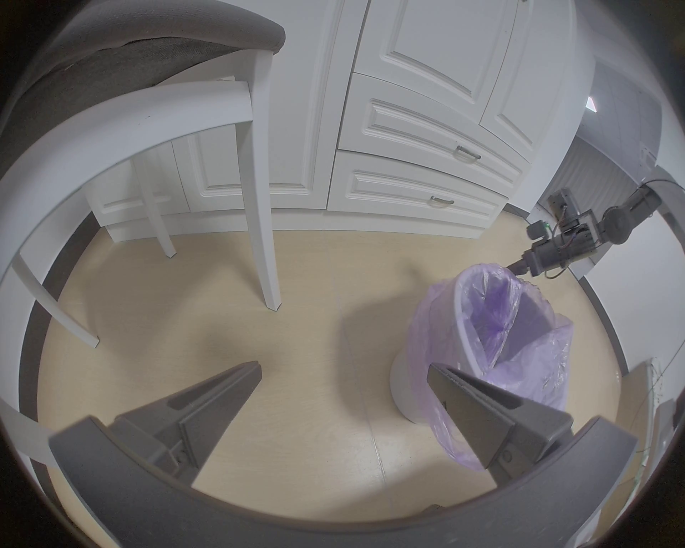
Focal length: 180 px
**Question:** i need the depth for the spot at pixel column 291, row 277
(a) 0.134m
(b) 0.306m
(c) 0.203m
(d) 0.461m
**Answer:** d

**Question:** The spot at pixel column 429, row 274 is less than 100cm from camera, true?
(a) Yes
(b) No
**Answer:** a

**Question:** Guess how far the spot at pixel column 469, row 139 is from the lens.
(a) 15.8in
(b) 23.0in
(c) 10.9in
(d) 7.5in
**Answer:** a

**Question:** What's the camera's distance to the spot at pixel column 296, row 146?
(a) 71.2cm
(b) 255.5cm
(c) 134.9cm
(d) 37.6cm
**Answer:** d

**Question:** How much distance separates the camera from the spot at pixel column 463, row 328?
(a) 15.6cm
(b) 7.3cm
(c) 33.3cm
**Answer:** a

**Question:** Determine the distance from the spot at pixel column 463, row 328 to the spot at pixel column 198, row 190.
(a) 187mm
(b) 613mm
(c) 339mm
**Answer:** b

